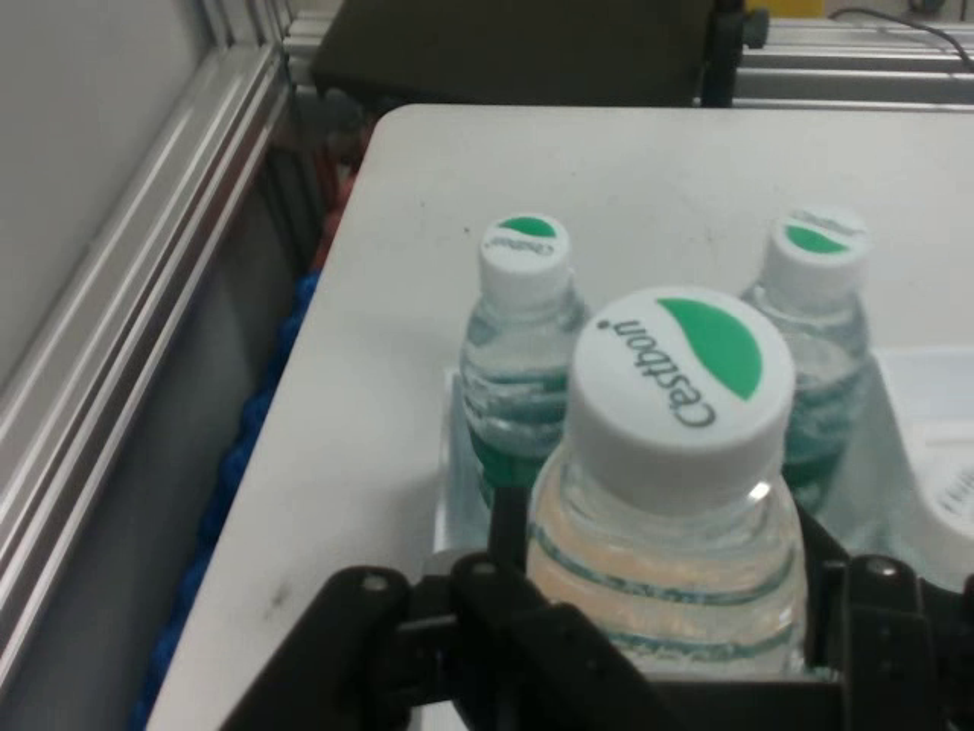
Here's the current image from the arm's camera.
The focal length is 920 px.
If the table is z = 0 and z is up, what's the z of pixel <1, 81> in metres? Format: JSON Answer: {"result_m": 0.107}
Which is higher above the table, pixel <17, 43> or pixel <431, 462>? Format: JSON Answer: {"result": "pixel <17, 43>"}
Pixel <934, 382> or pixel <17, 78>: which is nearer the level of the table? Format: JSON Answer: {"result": "pixel <934, 382>"}
